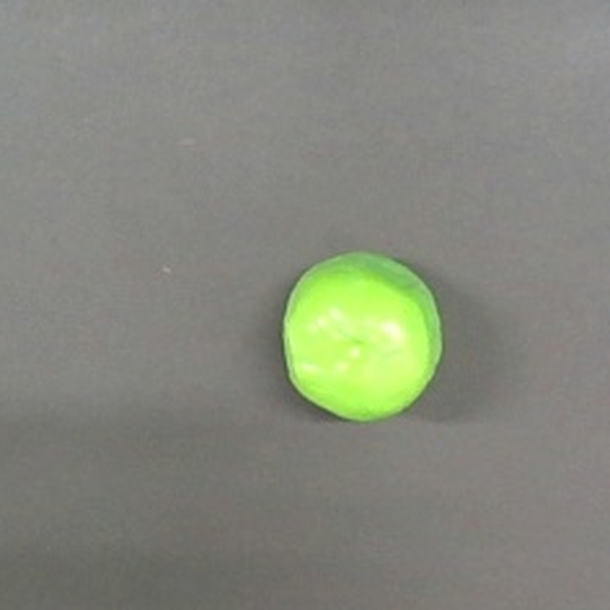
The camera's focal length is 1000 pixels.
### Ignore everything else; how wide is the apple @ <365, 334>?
74 millimetres

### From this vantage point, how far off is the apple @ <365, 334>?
444 millimetres

